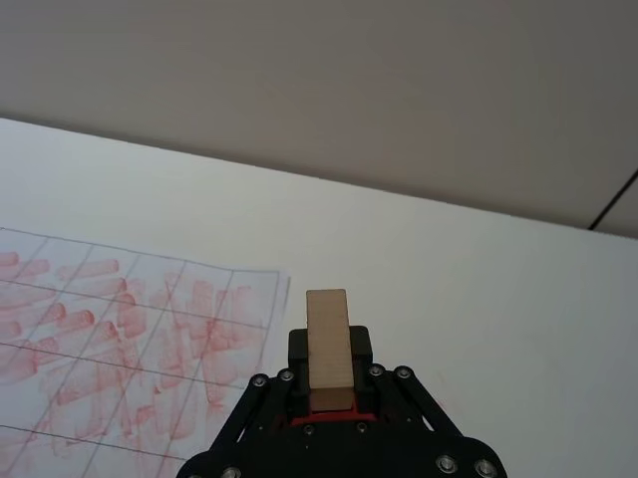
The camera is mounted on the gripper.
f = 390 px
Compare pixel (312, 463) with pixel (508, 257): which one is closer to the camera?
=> pixel (312, 463)
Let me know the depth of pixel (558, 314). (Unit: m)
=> 0.269
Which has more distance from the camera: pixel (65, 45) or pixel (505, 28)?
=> pixel (65, 45)
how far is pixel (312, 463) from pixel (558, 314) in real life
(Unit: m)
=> 0.238
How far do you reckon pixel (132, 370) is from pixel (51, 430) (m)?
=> 0.045
